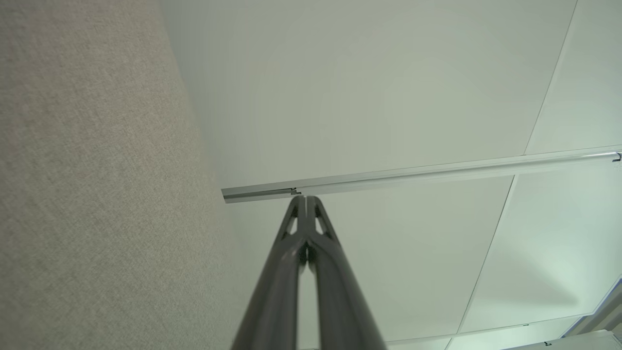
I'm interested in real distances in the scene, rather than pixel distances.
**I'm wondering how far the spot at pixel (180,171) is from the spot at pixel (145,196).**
Roughly 7.5 cm.

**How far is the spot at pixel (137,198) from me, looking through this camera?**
Roughly 21.2 cm.

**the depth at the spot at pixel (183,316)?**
Roughly 25.7 cm.

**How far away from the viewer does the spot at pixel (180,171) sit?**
Roughly 29.4 cm.

